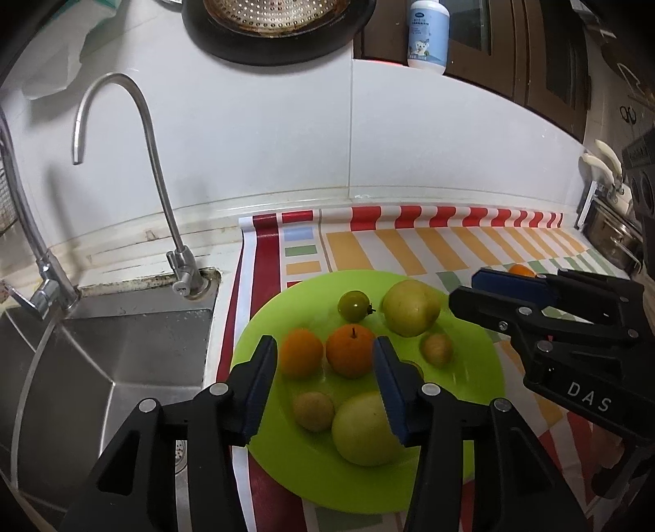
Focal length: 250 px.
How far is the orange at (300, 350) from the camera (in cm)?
18.5
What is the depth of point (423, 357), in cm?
19.4
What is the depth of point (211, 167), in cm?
28.7
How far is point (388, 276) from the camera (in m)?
0.257
